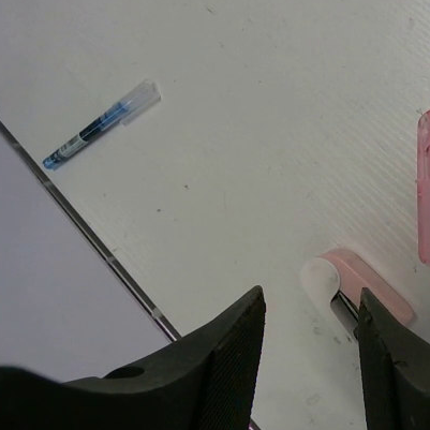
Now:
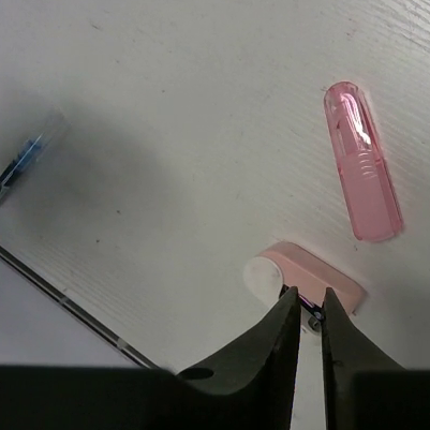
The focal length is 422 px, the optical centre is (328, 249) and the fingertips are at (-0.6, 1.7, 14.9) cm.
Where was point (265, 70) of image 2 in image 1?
[365, 81]
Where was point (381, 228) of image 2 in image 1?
out of view
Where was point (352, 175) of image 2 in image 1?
out of view
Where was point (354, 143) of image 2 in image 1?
out of view
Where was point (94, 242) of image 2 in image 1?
[155, 211]
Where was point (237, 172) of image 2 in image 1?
[314, 172]
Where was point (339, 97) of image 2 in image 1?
out of view
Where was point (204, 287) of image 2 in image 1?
[253, 276]
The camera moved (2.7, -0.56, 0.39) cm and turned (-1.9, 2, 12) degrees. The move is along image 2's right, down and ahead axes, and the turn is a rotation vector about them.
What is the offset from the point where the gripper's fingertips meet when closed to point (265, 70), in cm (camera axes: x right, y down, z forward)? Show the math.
In image 1: (365, 81)
Lens distortion: small
With the camera's turn undone = (365, 81) rotated by (1.9, -2, -12) degrees = (313, 62)
Shift in x = 313 - 265 = 48 px
Pixels from centre = 313 - 328 = -15 px
Depth = (focal length * move right - pixels from centre * move ahead) / shift = (422 * 2.7 - (-15) * 0.39) / 48 = (1139.4 - (-5.85)) / 48 = 1145.25 / 48 = 23.9 cm
Right of the camera = (x - centre x) * depth / focal length = (265 - 328) * 23.9 / 422 = -3.6 cm
Down from the camera = (y - centre y) * depth / focal length = (70 - 249) * 23.9 / 422 = -10.1 cm
From the fingertips = (right, down, depth) - fingertips = (-3.6, -10.1, 23.9) - (-0.6, 1.7, 14.9) = (-3.0, -11.8, 9.0) cm
Would closing now pinch that exact spot? no
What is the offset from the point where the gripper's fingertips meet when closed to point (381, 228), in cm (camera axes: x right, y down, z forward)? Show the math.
In image 1: out of view, so can't triangulate
Depth by eye ≈ 22.6 cm
Right of the camera = (x - centre x) * depth / focal length = (381 - 328) * 22.6 / 422 = 2.8 cm
Down from the camera = (y - centre y) * depth / focal length = (228 - 249) * 22.6 / 422 = -1.1 cm
From the fingertips = (right, down, depth) - fingertips = (2.8, -1.1, 22.6) - (-0.6, 1.7, 14.9) = (3.4, -2.8, 7.7) cm
Would closing now pinch that exact spot? no
